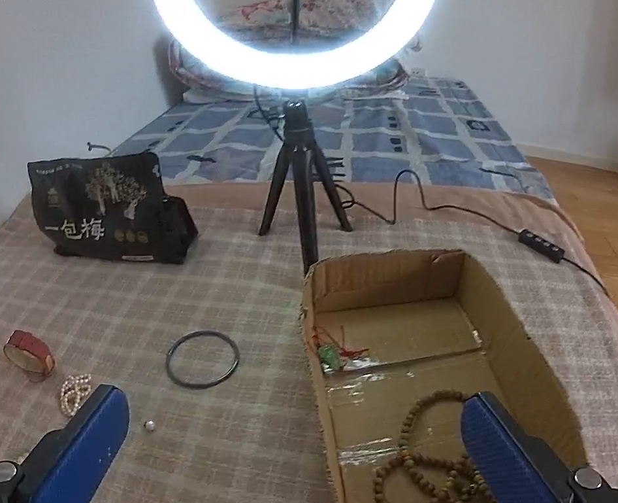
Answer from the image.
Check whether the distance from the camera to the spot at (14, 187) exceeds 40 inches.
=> no
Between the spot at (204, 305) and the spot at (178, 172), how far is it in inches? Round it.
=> 16 inches
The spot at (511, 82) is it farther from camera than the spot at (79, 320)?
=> yes
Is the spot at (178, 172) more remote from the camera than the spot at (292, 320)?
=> yes
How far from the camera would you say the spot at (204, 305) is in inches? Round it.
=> 17 inches
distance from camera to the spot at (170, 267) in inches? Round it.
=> 19 inches
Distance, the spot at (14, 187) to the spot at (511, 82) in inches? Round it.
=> 69 inches
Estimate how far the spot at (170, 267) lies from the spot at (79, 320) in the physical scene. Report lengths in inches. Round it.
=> 5 inches
